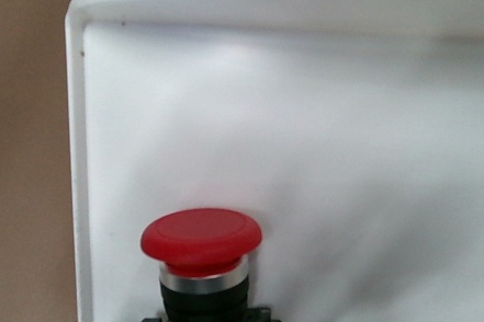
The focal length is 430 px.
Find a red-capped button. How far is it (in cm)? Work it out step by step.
Pixel: (203, 241)
Opposite edges: (141, 242), (259, 242)
Apparent size = 259 - 141 = 118 px
True size ~ 3.8 cm
Distance = focal length * true size / apparent size = 430 * 3.8 / 118 = 13.8 cm
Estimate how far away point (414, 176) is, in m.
0.14
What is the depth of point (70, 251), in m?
0.33
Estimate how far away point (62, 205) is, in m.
0.32
